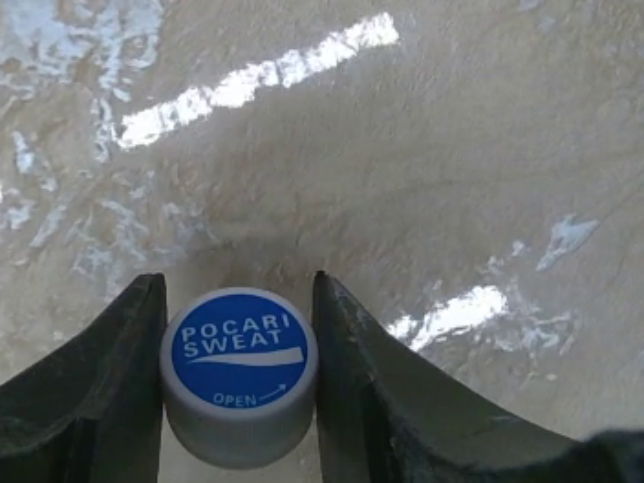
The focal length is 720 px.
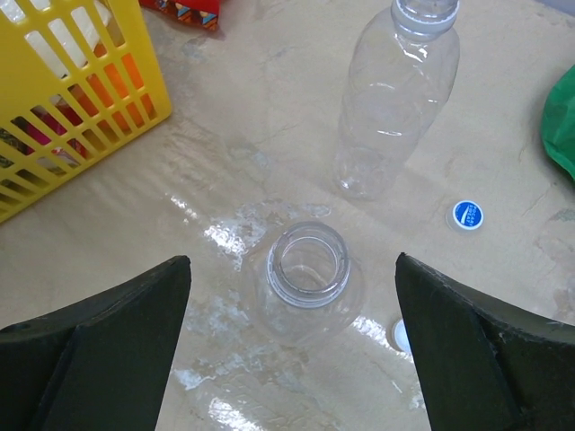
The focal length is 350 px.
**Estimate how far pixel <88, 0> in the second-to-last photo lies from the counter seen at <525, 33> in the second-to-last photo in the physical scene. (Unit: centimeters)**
9.6 cm

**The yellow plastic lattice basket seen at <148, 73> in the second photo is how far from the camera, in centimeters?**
29.2 cm

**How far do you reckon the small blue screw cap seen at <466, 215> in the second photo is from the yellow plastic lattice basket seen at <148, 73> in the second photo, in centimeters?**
30.8 cm

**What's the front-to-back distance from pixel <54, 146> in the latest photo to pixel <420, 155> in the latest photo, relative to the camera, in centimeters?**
7.2 cm

